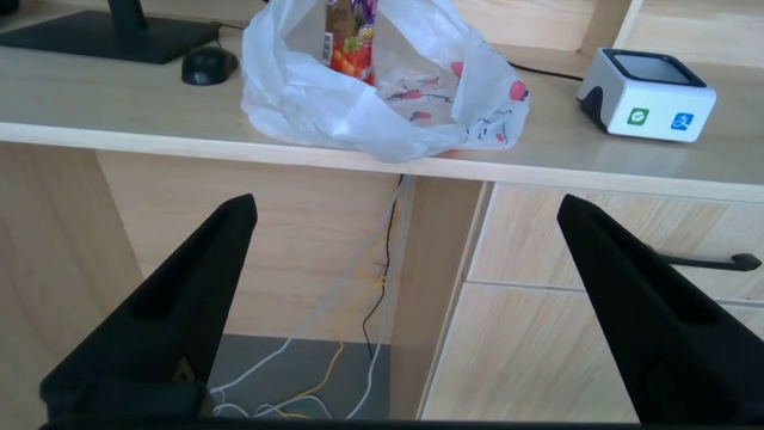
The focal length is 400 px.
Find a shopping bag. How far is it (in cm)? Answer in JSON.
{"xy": [357, 97], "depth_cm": 25.6}
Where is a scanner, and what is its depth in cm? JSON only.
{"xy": [651, 97], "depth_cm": 40.1}
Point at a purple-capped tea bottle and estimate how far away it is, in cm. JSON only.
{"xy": [346, 29], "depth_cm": 40.6}
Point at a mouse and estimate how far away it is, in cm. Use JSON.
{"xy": [210, 66], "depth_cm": 45.9}
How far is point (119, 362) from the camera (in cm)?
6.7
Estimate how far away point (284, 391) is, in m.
1.150
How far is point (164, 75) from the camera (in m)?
0.471
